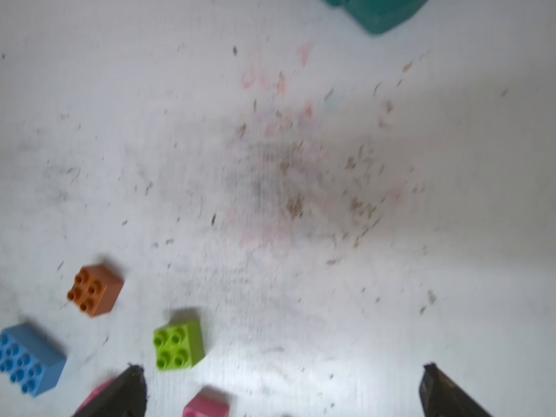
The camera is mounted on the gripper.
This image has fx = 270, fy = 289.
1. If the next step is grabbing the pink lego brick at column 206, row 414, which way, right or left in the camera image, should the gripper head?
Left
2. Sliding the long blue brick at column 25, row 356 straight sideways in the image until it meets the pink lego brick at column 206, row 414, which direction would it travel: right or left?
Right
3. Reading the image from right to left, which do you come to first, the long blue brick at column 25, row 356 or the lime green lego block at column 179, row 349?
The lime green lego block
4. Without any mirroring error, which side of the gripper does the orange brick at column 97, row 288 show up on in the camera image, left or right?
Left
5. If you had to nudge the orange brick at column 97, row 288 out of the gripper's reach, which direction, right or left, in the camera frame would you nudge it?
Left
